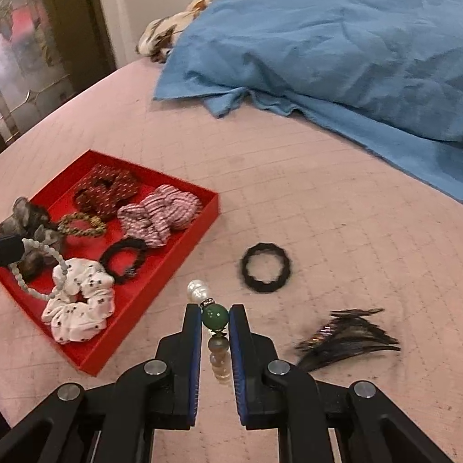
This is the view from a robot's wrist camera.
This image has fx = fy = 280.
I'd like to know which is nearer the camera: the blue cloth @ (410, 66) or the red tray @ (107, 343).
Between the blue cloth @ (410, 66) and the red tray @ (107, 343), the one more in the foreground is the red tray.
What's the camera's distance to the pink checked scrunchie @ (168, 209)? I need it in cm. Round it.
Relative to the camera, the pink checked scrunchie @ (168, 209) sits at a depth of 31 cm.
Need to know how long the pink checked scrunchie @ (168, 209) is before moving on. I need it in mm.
Taking its longest dimension, the pink checked scrunchie @ (168, 209) measures about 92 mm.
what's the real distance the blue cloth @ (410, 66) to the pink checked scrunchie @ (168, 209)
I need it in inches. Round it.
The direct distance between the blue cloth @ (410, 66) and the pink checked scrunchie @ (168, 209) works out to 18 in.
